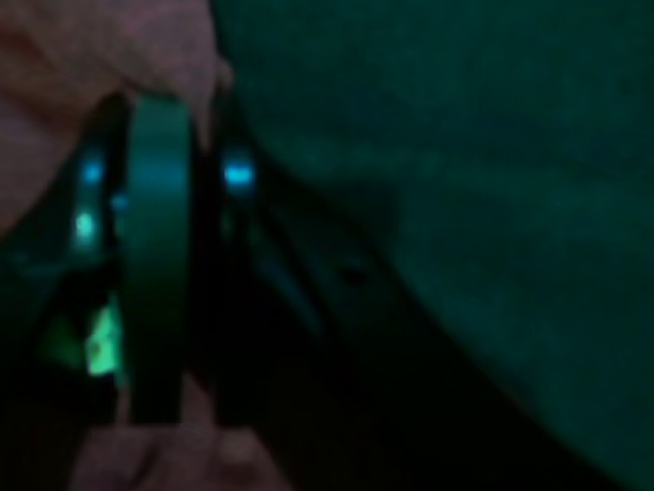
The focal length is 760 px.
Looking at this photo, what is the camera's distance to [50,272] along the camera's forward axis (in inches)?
2.99

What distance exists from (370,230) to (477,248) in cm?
2.1

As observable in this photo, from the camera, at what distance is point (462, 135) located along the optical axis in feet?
0.499

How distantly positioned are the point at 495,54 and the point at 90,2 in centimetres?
7.7

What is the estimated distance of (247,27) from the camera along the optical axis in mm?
144

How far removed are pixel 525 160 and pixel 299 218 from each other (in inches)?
3.10

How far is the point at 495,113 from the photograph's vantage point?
0.152 m

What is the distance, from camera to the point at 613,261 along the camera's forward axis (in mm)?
160

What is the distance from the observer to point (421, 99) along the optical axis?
0.491 ft

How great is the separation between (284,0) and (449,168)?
45 millimetres

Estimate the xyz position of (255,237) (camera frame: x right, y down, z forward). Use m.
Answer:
(-0.008, -0.001, 0.086)

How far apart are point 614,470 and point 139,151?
0.412 ft

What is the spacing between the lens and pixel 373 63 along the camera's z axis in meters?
0.147

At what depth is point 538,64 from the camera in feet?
0.495

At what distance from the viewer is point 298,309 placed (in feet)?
0.257

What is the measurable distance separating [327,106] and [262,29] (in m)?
0.019

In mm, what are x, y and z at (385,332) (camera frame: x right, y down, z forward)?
(5, 8, 73)

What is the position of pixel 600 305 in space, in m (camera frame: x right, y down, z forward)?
(0.052, 0.011, 0.162)
